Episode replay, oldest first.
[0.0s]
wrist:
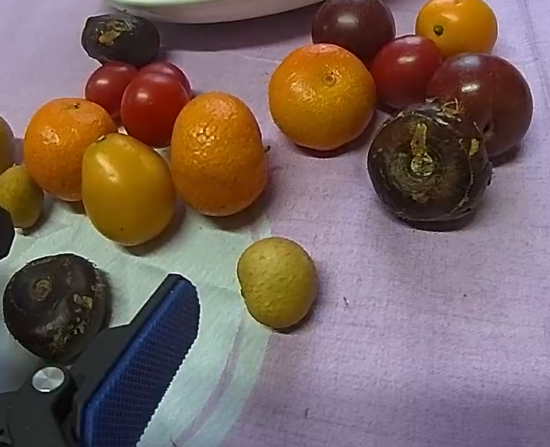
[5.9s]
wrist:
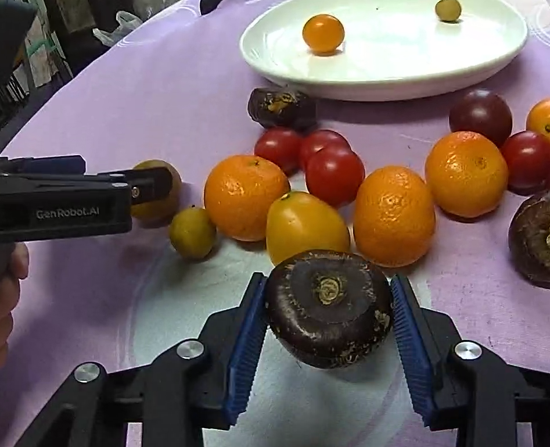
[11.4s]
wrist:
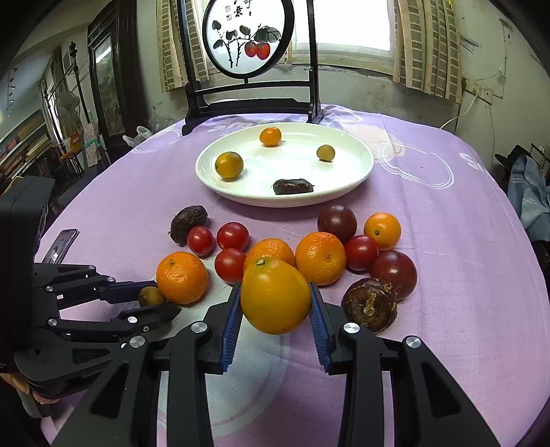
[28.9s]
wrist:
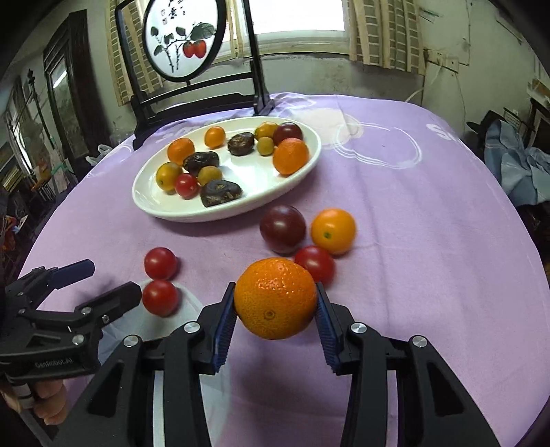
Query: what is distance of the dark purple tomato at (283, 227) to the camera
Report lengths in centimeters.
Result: Somewhere near 16.0 cm.
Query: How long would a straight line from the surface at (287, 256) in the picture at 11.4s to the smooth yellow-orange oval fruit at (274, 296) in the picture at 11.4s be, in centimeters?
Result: I get 6.6 cm.
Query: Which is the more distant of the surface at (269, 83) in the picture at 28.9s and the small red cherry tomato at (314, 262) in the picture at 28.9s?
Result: The farther one is the surface at (269, 83) in the picture at 28.9s.
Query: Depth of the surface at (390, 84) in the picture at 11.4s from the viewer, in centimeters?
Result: Close to 71.8 cm.
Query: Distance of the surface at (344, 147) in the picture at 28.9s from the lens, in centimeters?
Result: It's roughly 27.4 cm from the lens.
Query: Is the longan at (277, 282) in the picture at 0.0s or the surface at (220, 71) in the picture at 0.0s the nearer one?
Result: That would be the longan at (277, 282) in the picture at 0.0s.
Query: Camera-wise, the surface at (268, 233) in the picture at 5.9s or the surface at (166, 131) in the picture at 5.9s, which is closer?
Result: The surface at (268, 233) in the picture at 5.9s is in front.
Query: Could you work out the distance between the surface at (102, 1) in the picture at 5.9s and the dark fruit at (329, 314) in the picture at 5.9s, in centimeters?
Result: About 169.8 cm, straight-line.
